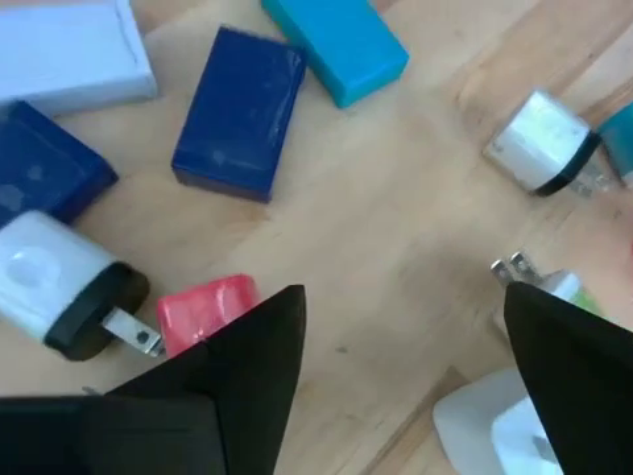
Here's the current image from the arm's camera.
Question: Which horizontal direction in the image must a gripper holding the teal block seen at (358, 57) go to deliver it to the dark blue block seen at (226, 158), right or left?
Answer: Left.

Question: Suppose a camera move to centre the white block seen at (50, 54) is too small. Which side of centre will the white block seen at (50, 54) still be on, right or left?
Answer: Left.

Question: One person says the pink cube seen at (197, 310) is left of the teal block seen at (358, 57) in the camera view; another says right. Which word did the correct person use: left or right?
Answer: Left.

